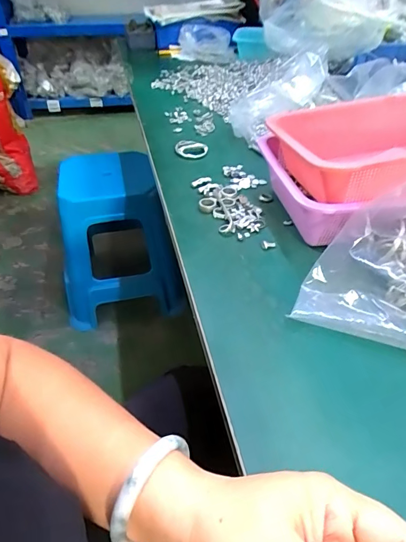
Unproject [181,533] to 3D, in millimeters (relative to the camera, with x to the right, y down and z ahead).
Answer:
(-11, 131, 192)

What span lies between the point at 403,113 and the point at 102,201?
770mm

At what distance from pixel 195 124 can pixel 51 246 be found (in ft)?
3.445

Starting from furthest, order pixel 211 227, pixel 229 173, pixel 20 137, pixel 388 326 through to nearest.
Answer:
pixel 20 137
pixel 229 173
pixel 211 227
pixel 388 326

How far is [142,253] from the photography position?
172.8 centimetres

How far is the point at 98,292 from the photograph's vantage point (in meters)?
1.263

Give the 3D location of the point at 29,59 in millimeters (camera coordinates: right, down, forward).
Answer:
(-1065, -1294, 2352)

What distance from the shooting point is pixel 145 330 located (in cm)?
130.4

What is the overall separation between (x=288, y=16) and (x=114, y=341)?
1156 mm

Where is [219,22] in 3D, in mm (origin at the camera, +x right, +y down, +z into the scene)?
(53, -815, 1260)

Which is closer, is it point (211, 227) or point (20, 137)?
point (211, 227)

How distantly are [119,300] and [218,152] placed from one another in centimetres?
71.4

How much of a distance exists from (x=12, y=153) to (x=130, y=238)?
81.1cm

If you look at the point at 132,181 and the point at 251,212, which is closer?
the point at 251,212

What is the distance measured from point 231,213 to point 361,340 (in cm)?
26.7

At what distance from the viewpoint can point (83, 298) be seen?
1284mm

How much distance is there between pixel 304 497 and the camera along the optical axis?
190mm

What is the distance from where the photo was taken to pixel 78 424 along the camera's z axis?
25.2cm

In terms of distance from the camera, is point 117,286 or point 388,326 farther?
point 117,286

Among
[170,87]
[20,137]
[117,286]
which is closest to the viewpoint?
[170,87]

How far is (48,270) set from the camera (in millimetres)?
1534

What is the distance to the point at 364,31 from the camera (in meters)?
1.000

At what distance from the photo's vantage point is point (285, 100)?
2.426 ft
